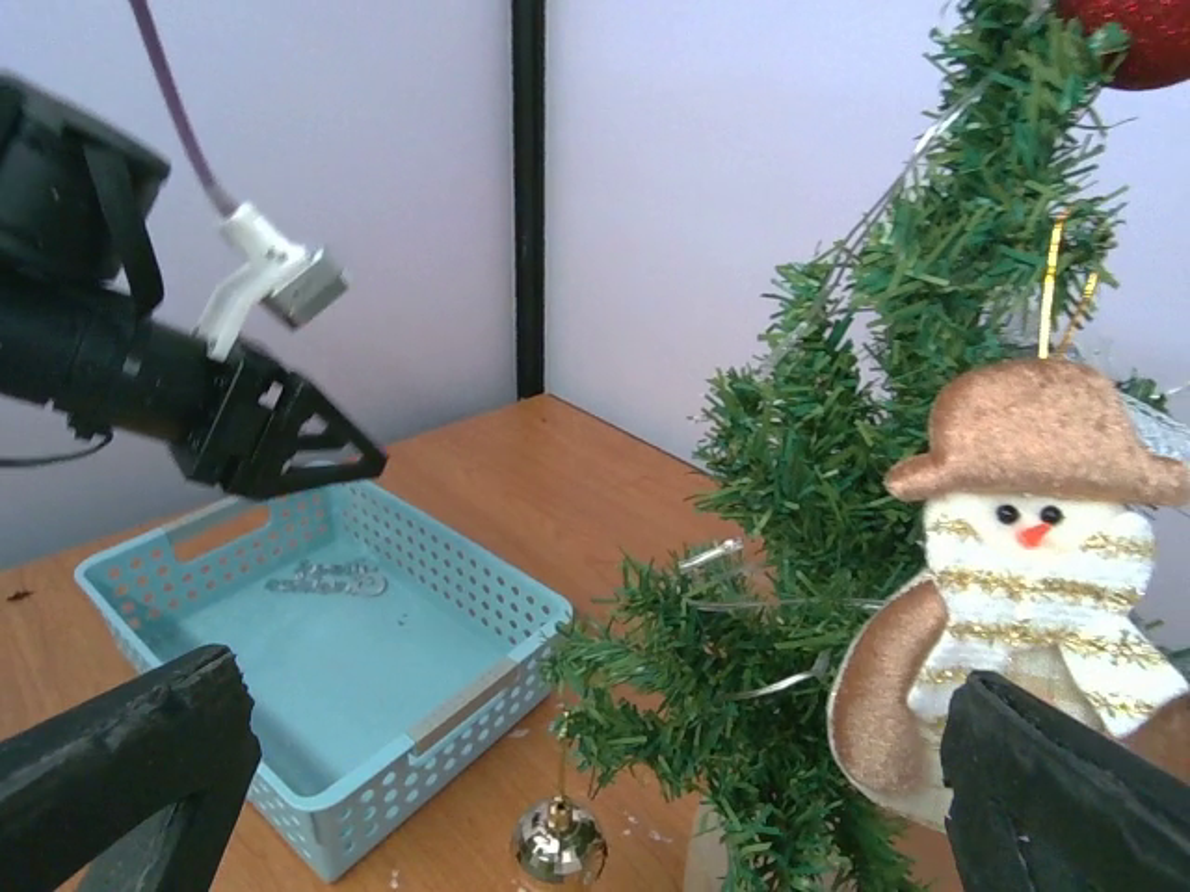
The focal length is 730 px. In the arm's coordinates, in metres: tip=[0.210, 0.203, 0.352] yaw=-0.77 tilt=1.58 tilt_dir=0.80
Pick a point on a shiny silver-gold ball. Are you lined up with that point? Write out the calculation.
Shiny silver-gold ball: pixel (560, 844)
Spot straight below the gripper: below the image
Offset right in the image: about -0.006 m
Offset up in the image: about 0.110 m
Image right, in the arm's axes = (cos(yaw), sin(yaw)) = (cos(-0.77), sin(-0.77)) = (0.718, -0.696)
Image up, in the arm's axes = (-sin(yaw), cos(yaw)) = (0.696, 0.718)
Move = offset right * image right + offset up * image up = -0.006 * (0.718, -0.696) + 0.110 * (0.696, 0.718) = (0.072, 0.083) m
Target = tip + move = (0.210, 0.203) + (0.072, 0.083) = (0.282, 0.286) m
Distance to move = sqrt(0.072^2 + 0.083^2) = 0.110 m
Lined up (within 0.02 m)? 0.110 >= 0.02, so no
